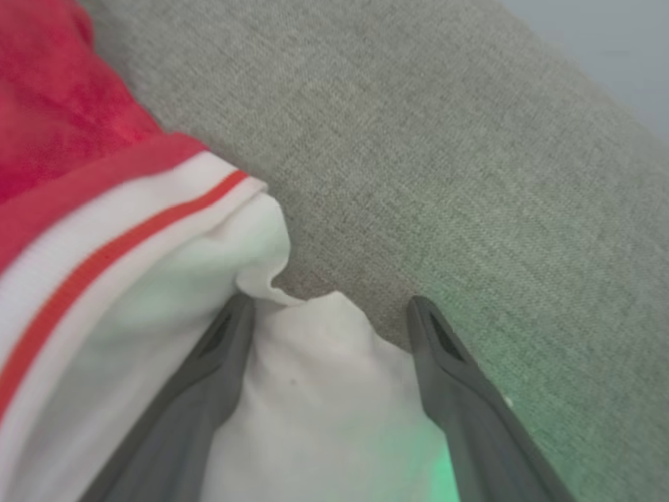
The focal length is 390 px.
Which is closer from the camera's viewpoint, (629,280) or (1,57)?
(1,57)

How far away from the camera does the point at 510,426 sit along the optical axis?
7.0cm

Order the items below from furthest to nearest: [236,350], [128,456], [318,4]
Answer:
1. [318,4]
2. [236,350]
3. [128,456]

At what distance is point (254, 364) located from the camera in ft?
0.307

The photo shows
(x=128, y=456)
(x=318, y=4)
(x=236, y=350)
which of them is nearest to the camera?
(x=128, y=456)

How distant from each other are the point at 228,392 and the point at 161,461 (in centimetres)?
2.1

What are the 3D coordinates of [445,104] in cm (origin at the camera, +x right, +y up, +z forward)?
(3.4, 4.6, 12.3)

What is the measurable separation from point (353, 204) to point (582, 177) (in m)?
0.080

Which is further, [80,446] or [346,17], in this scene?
[346,17]

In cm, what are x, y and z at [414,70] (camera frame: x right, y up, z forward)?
(2.5, 5.6, 12.2)

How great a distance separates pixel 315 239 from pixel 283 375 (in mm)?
36

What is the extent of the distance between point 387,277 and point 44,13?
0.111 metres

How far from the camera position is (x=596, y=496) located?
11.6 centimetres

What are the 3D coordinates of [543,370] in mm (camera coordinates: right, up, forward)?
(61, -35, 117)

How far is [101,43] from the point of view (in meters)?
0.106

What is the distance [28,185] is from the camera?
0.085 meters

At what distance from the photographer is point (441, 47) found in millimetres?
126

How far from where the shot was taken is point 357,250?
0.110 m

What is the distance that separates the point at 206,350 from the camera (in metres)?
0.084

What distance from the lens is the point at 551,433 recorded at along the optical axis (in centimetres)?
11.5

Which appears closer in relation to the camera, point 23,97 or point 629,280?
point 23,97

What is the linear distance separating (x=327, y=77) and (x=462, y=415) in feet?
0.311

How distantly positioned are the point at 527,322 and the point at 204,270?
9.2 cm
